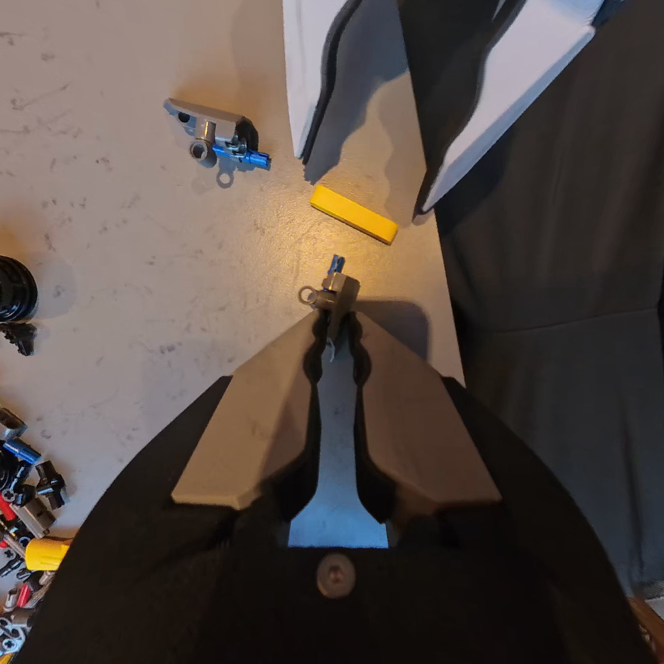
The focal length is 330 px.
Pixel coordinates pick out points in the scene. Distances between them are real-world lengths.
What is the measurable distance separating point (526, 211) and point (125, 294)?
0.804 feet

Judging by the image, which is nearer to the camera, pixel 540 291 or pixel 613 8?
pixel 613 8

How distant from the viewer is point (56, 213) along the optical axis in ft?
0.511

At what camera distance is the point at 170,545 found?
5.6 cm

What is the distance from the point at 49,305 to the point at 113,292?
0.032 m

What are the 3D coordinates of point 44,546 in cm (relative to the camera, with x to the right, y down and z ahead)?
(-14.7, 11.1, 16.8)

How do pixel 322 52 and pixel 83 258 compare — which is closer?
pixel 322 52

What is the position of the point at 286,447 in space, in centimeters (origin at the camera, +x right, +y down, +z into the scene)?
(-1.0, 2.6, 7.4)

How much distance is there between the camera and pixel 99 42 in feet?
0.481

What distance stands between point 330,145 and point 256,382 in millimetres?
111

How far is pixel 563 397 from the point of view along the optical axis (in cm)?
23.0

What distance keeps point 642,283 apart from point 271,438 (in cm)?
26.1

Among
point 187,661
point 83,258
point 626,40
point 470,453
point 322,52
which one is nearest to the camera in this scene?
point 187,661

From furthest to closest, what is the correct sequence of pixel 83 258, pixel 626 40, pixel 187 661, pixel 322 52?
1. pixel 626 40
2. pixel 83 258
3. pixel 322 52
4. pixel 187 661

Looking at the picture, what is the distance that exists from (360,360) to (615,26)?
0.899 feet

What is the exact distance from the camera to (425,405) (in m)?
0.084

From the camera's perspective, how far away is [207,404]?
8.6 cm

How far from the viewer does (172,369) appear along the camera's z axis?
16.2cm

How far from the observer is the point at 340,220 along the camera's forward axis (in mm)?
151

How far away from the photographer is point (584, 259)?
21.9cm

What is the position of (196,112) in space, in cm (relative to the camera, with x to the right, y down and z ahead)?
(-4.9, -8.0, 12.6)

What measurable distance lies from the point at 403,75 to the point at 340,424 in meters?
0.156

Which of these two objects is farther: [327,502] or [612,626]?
[327,502]
